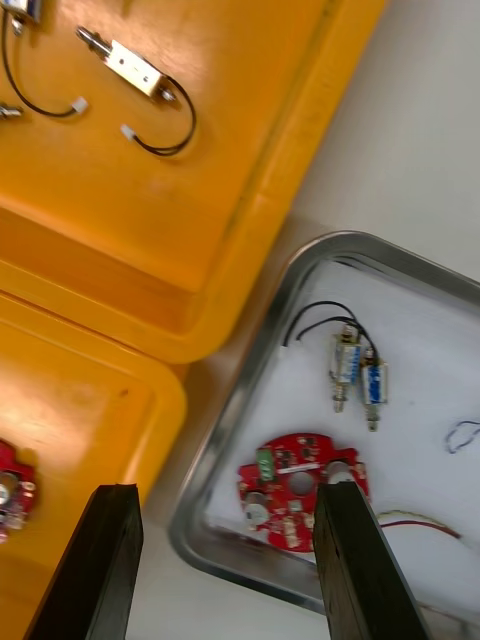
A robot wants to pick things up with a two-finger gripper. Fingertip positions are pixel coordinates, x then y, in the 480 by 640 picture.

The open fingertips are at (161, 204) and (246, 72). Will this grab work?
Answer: No

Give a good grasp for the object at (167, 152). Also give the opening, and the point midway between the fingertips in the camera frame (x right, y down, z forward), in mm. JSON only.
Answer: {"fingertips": [[128, 162], [174, 55]], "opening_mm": 62, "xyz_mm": [-45, -112, 220]}

